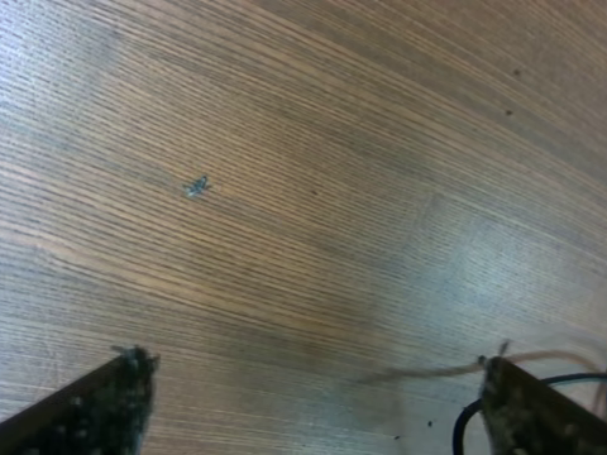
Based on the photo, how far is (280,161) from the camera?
0.637ft

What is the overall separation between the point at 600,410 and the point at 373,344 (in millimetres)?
215

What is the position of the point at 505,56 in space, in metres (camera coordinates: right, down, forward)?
(0.106, -0.090, 0.209)

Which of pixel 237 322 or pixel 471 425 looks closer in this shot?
pixel 237 322

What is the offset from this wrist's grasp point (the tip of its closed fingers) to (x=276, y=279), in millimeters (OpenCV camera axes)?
(-17, -7, 114)

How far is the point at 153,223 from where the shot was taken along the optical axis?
0.187m

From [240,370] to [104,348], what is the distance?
67mm

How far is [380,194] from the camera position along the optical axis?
21.1cm

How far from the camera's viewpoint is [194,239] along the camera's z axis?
0.193 metres

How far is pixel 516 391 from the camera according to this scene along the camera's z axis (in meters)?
0.079

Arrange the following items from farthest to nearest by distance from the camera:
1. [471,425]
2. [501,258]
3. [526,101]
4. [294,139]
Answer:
[471,425], [501,258], [526,101], [294,139]

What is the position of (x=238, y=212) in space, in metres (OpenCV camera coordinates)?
(-0.030, -0.007, 0.195)

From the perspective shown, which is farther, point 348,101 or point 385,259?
point 385,259

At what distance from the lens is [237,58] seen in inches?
7.03

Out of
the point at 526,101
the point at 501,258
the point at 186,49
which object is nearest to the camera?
the point at 186,49

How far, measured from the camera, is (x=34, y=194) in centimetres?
17.3

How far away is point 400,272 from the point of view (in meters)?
0.226

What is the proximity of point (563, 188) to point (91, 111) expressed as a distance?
0.836 feet

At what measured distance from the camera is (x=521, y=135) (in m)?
0.224

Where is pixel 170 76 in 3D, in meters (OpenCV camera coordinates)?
(-0.056, -0.063, 0.174)

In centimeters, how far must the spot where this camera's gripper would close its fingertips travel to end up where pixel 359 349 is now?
14.4

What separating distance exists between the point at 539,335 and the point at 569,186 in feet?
0.331

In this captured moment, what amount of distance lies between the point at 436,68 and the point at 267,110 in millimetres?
88

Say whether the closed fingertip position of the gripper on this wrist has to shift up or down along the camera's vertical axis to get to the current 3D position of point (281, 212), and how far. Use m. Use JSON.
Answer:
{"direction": "up", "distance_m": 0.041}

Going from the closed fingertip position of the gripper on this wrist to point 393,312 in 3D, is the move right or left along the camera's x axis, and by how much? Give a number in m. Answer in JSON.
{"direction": "right", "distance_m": 0.048}

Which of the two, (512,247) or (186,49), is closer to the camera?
(186,49)

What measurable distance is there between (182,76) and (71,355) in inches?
5.36
